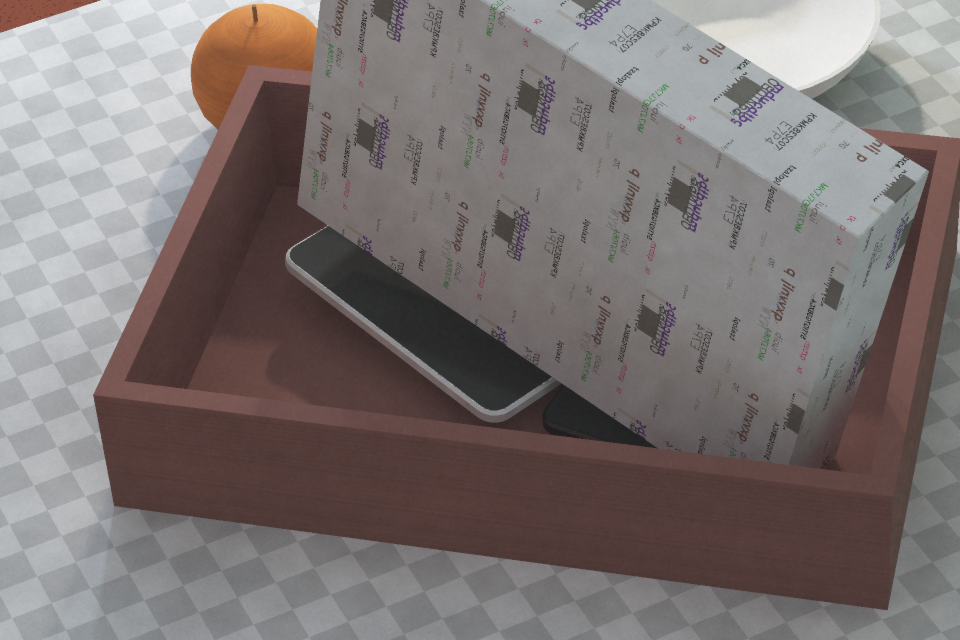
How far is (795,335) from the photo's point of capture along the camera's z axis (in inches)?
55.74

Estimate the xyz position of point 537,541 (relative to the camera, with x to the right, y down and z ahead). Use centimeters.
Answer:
(2.7, 10.5, 148.9)

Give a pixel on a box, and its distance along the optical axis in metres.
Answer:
[616,208], 1.446 metres

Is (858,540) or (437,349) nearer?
(858,540)

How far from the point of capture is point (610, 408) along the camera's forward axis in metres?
1.533

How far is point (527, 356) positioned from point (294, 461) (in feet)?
0.445

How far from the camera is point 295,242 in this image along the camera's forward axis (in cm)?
168.0

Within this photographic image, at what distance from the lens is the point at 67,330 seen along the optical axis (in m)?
1.642

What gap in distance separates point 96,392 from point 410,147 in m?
0.191

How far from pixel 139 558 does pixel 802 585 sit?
1.044ft

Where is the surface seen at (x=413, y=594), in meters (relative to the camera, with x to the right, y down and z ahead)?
(-0.031, 0.130, 1.489)

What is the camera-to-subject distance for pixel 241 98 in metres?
1.658

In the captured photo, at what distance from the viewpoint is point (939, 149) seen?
159.5 cm

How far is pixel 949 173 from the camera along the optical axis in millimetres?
1581

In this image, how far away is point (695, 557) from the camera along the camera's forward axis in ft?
4.827

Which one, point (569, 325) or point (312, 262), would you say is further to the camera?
point (312, 262)

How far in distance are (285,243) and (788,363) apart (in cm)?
35.5

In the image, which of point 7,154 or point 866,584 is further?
point 7,154
